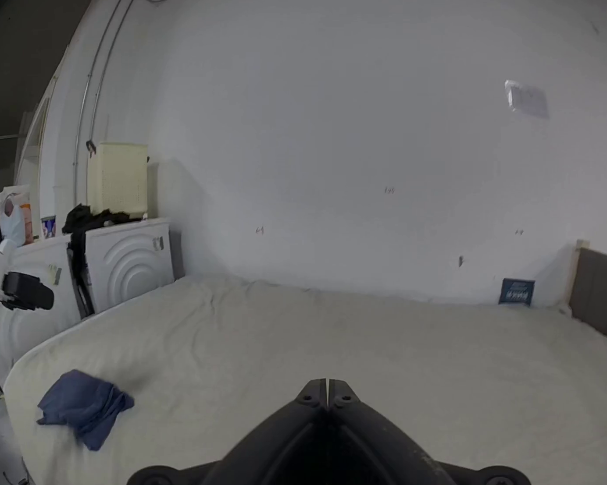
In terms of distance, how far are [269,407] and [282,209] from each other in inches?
37.51

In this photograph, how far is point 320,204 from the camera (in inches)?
45.50

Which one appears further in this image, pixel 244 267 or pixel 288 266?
pixel 244 267

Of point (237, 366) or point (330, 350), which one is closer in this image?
point (237, 366)

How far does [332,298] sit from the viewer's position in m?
1.005

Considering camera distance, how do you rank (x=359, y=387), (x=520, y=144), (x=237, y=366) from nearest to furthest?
(x=359, y=387)
(x=237, y=366)
(x=520, y=144)

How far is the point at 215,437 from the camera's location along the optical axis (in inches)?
12.89

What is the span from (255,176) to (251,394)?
3.485 ft

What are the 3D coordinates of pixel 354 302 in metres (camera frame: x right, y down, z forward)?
(0.205, 0.239, 0.965)

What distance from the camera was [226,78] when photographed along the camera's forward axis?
1.270m

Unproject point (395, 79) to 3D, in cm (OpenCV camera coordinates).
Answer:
(39.1, -76.6, 94.5)

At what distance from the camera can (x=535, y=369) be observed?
1.259 feet

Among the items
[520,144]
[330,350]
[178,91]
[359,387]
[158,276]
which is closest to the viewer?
[359,387]

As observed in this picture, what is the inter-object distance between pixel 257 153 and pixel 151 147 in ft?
3.301

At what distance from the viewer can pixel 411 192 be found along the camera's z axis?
995 mm

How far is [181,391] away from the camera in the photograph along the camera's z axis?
0.441 m

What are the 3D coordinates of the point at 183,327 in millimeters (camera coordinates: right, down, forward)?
(-403, 266, 736)

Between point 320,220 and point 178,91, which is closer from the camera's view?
point 320,220

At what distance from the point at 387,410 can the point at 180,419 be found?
40.7 centimetres

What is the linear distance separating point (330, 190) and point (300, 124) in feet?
1.224

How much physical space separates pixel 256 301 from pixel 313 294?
0.811ft

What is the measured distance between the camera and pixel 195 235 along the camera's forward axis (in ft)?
4.879

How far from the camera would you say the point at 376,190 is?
3.447ft
